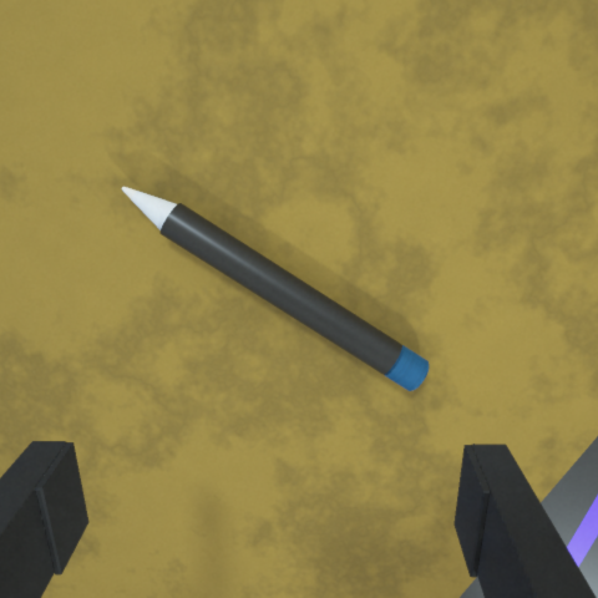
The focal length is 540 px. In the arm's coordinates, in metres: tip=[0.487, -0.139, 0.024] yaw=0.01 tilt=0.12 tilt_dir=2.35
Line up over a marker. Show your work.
Marker: pixel (283, 289)
Spot straight below the gripper: (313, 326)
Offset right in the image ≈ -0.011 m
Offset up in the image ≈ 0.019 m
Image right, in the arm's axes = (cos(yaw), sin(yaw)) = (cos(0.01), sin(0.01)) = (1.000, 0.010)
Image up, in the arm's axes = (-sin(yaw), cos(yaw)) = (-0.010, 1.000)
Move = offset right * image right + offset up * image up = -0.011 * (1.000, 0.010) + 0.019 * (-0.010, 1.000) = (-0.011, 0.019) m
New position = tip + move = (0.487, -0.139) + (-0.011, 0.019) = (0.476, -0.120) m
Length of the move = sqrt((-0.011)^2 + 0.019^2) = 0.022 m
Lined up before moving (within 0.02 m)? 0.022 >= 0.02, so no
